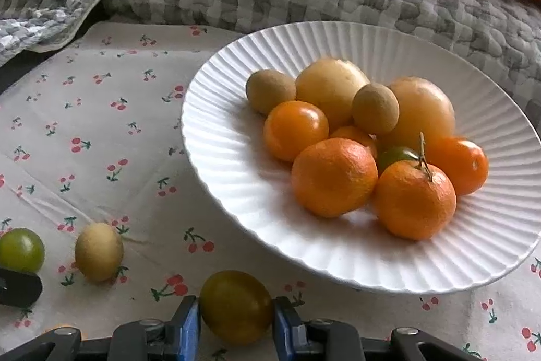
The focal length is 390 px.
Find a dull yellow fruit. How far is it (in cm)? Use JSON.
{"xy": [97, 256], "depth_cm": 17.5}
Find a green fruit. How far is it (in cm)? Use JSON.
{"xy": [19, 251], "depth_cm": 16.9}
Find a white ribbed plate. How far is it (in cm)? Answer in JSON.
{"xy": [497, 225], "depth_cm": 15.7}
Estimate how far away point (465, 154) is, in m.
0.16
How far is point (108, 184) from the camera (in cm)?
22.3
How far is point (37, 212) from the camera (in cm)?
21.3
